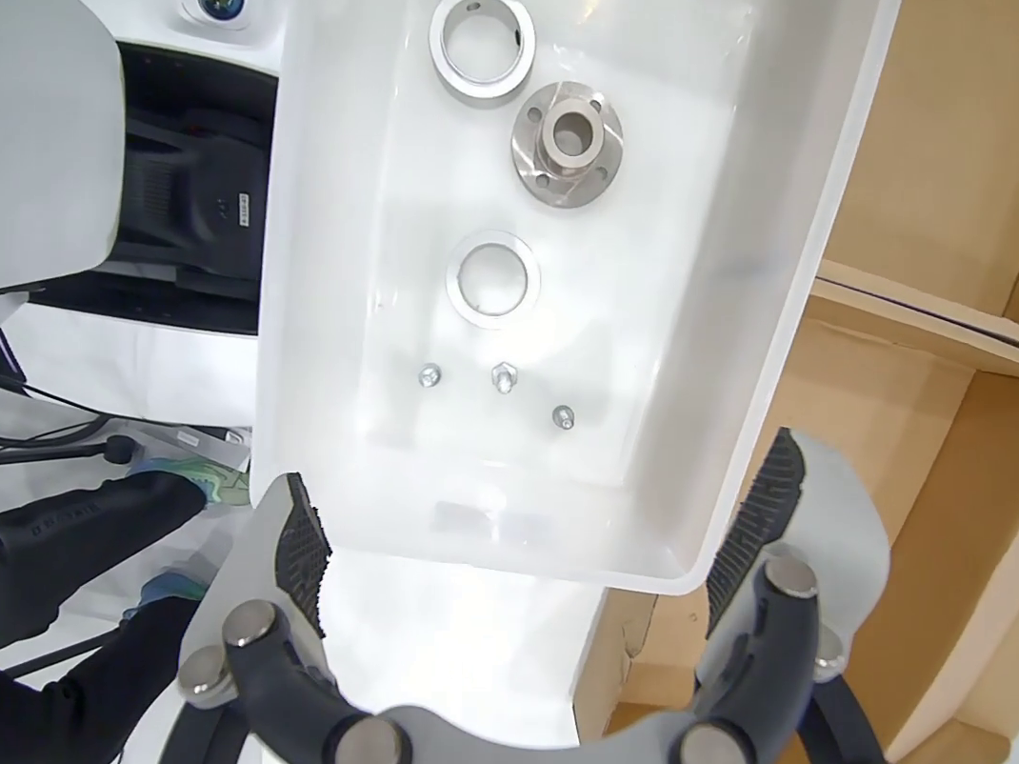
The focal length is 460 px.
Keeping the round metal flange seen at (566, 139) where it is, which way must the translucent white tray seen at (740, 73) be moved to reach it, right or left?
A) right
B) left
B
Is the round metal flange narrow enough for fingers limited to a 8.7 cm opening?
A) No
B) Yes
B
